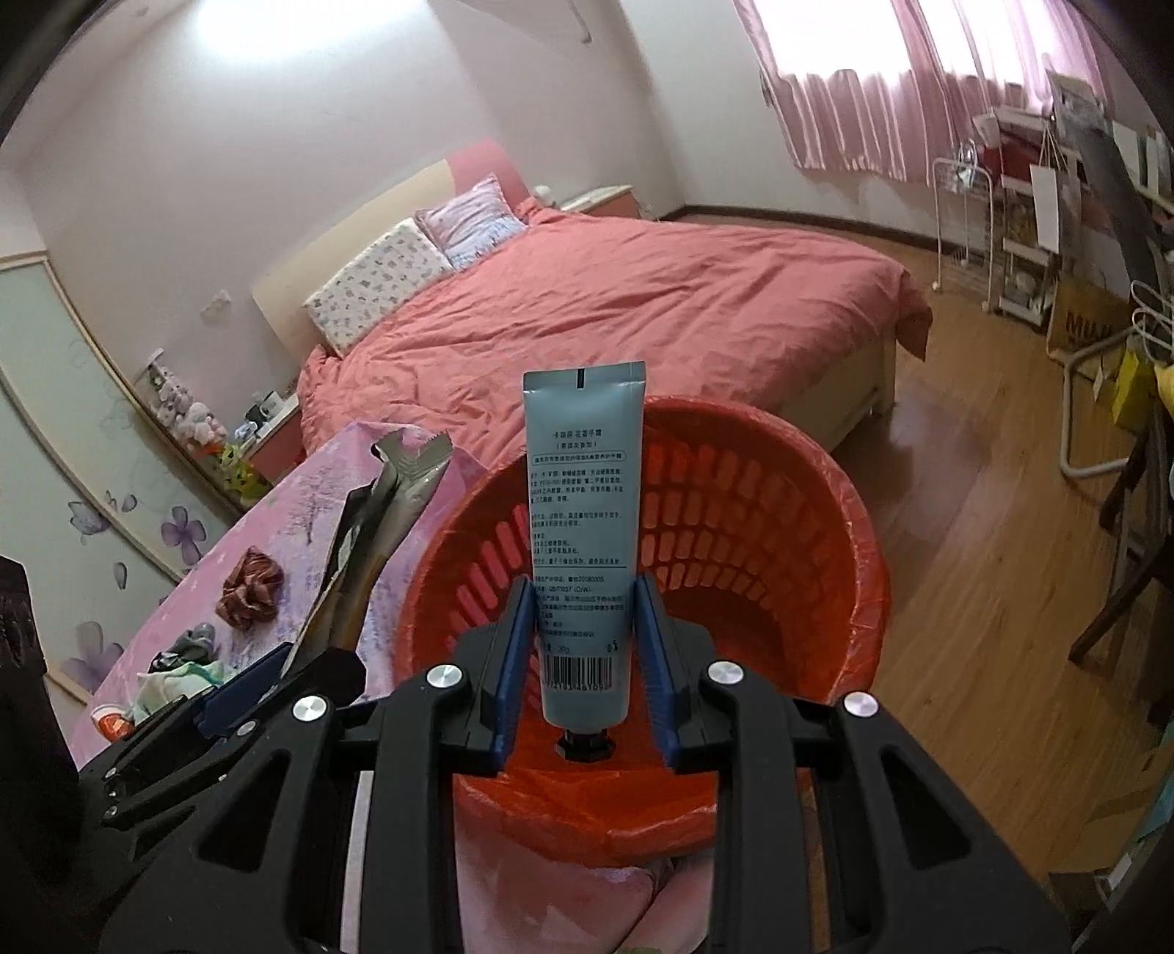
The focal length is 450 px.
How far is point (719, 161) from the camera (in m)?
2.112
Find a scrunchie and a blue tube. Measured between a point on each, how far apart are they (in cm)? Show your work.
Scrunchie: pixel (250, 588), depth ≈ 28.4 cm
Blue tube: pixel (584, 514), depth ≈ 11.3 cm
Offset across the image ≈ 28.2 cm
Depth offset = 28.4 − 11.3 = 17.1 cm
Distance = √(offset across the image² + depth offset²) = √(28.2² + 17.1²) = 33.0 cm
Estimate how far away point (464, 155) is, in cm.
178.2
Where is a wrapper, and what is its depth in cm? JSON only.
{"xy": [375, 536], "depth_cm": 16.0}
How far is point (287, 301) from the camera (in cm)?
166.4
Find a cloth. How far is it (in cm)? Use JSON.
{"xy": [316, 507], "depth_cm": 36.7}
